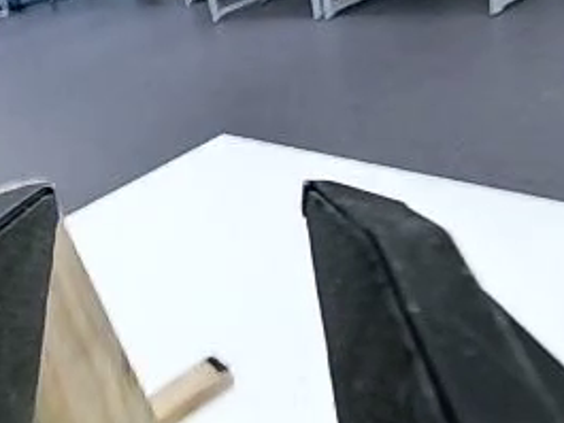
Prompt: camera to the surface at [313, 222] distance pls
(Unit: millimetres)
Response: Its depth is about 96 millimetres.

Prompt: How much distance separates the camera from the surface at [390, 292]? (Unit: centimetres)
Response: Close to 7.0 centimetres.

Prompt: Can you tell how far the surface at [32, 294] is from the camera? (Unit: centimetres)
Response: Approximately 8.5 centimetres.

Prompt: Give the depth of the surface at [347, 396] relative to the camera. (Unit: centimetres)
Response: Maybe 8.3 centimetres.

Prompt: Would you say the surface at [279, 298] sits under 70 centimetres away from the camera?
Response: yep

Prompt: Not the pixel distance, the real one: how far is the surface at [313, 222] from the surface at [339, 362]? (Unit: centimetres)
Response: approx 2.1 centimetres

